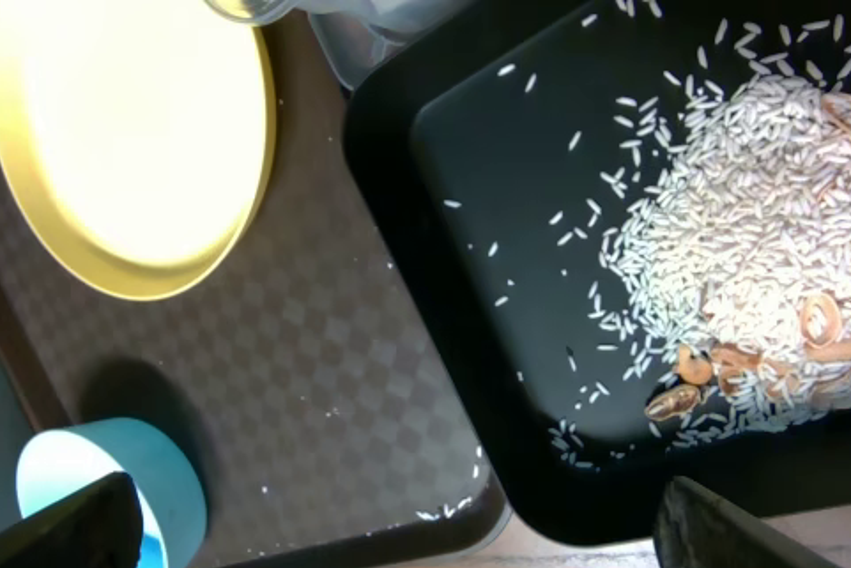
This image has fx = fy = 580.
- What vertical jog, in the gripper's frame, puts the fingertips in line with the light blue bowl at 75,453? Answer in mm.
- Move the gripper 130 mm down.
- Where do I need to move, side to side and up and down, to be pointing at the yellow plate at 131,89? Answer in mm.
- Jog 134 mm left and 56 mm up.
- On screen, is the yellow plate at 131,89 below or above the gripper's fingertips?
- In the shot, the yellow plate at 131,89 is above the gripper's fingertips.
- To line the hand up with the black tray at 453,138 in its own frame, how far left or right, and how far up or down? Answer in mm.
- It's 24 mm right and 40 mm up in the gripper's frame.
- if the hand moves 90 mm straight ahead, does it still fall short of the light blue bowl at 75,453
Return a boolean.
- true
